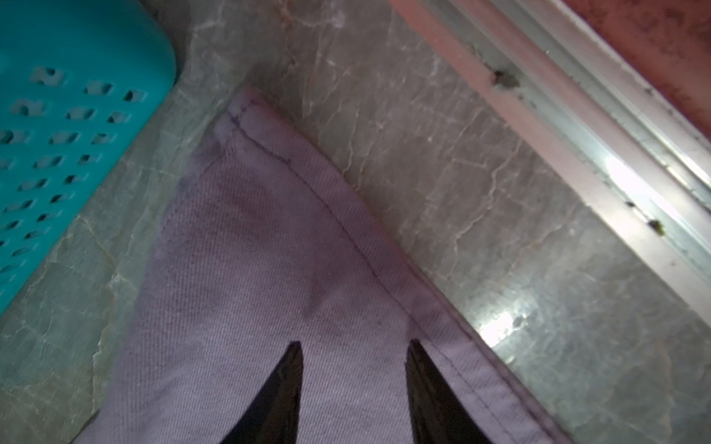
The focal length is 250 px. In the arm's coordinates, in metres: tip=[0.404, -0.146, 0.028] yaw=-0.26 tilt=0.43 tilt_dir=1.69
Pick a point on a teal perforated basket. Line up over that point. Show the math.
Teal perforated basket: pixel (87, 57)
Where the gripper would land: (358, 340)
Error right in the picture ≈ -0.072 m
Error up in the picture ≈ 0.094 m
Picture right, in the arm's axes = (cos(yaw), sin(yaw)) = (cos(-0.26), sin(-0.26)) = (0.966, -0.257)
Picture up, in the arm's axes = (-sin(yaw), cos(yaw)) = (0.257, 0.966)
Move = error right × picture right + error up × picture up = -0.072 × (0.966, -0.257) + 0.094 × (0.257, 0.966) = (-0.045, 0.109) m
Goal = tip + move = (0.404, -0.146) + (-0.045, 0.109) = (0.359, -0.037) m
Distance to move = √((-0.045)² + 0.109²) = 0.118 m
Lined up before moving (within 0.02 m)? 0.118 ≥ 0.02, so no
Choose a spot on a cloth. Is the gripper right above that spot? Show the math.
Cloth: pixel (275, 265)
Where the gripper would land: (358, 340)
Error right in the picture ≈ -0.036 m
Error up in the picture ≈ 0.030 m
Picture right, in the arm's axes = (cos(yaw), sin(yaw)) = (cos(-0.26), sin(-0.26)) = (0.966, -0.257)
Picture up, in the arm's axes = (-sin(yaw), cos(yaw)) = (0.257, 0.966)
Move = error right × picture right + error up × picture up = -0.036 × (0.966, -0.257) + 0.030 × (0.257, 0.966) = (-0.027, 0.038) m
Goal = tip + move = (0.404, -0.146) + (-0.027, 0.038) = (0.377, -0.108) m
Distance to move = √((-0.027)² + 0.038²) = 0.047 m
Lined up (within 0.02 m)? 0.047 ≥ 0.02, so no
